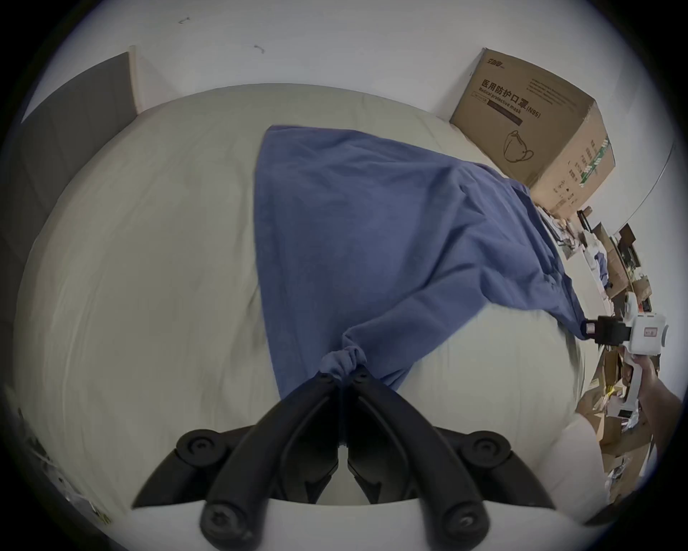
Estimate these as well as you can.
I want to know how far point (301, 368) is from the camera. Give it in millimetres. No need to be exact.

126 mm

So how far is point (411, 235) from point (301, 368) (millimetres)? No need to be exact.

168 mm

How far away from the viewer does point (404, 224) sit (millimetres)? No need to be exact.

215 mm

What is the distance between point (173, 337) and point (233, 243), measured point to point (millimetres)? No need to be exact.

94 mm

Compute the depth of point (411, 235) in camera coordinates. Give it in millimetres. No need to be exact.

209 mm

Could you figure out which of point (288, 359) and point (233, 243) is farther away?

Point (233, 243)

Quick one: depth of point (404, 410) (millimetres)? No need to be exact.

64 mm

How far away does point (173, 337) sit from the point where this was shot (millimetres)? No need to be exact.

113 mm

